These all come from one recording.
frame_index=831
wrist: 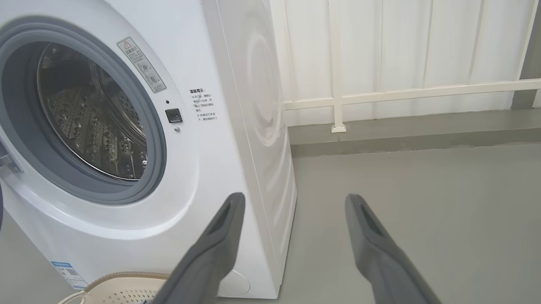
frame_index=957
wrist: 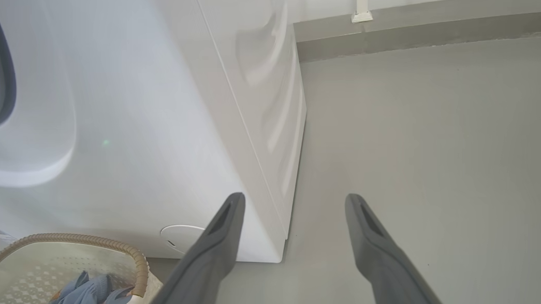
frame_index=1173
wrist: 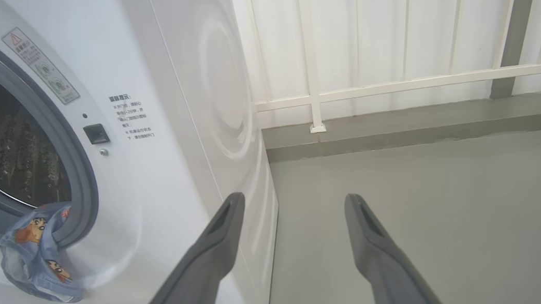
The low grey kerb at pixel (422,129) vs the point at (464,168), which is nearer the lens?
That would be the point at (464,168).

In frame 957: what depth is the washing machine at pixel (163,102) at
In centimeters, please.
20.5 cm or so.

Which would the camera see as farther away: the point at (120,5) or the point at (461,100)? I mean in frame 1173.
The point at (461,100) is further.

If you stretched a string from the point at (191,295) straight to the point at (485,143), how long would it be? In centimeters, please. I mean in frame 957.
About 63.0 cm apart.

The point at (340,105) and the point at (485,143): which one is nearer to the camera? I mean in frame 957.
Closer: the point at (485,143)

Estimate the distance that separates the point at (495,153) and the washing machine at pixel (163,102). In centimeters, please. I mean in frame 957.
They're about 58.1 cm apart.

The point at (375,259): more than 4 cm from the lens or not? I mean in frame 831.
Yes

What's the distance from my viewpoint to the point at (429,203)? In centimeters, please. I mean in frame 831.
Approximately 79.8 cm.

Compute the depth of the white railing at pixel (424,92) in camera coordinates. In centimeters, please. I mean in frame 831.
It's 118.4 cm away.

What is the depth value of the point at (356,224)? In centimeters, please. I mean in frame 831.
About 8.9 cm from the camera.

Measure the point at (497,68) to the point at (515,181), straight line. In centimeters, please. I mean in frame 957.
43.2 cm

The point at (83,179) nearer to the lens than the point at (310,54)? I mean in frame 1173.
Yes

